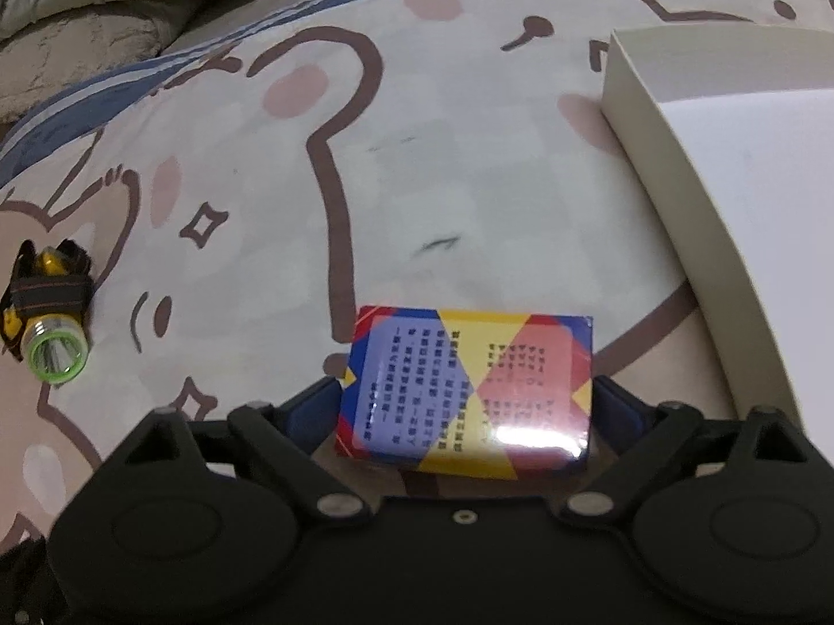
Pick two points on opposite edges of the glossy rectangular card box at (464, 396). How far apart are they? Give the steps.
Physical size ~ 5.2 cm
Endpoints: (460, 476), (469, 312)
Apparent size = sqrt((469 - 460)**2 + (476 - 312)**2) = 164 px
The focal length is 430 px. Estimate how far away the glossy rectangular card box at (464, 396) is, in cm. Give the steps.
Depth = focal length * physical size / apparent size = 430 * 5.2 / 164 = 13.6 cm
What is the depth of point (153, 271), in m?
0.200
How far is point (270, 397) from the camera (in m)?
0.163
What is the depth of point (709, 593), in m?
0.034
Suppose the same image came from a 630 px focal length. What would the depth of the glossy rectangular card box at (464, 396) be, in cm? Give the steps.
Depth = focal length * physical size / apparent size = 630 * 5.2 / 164 = 20.0 cm
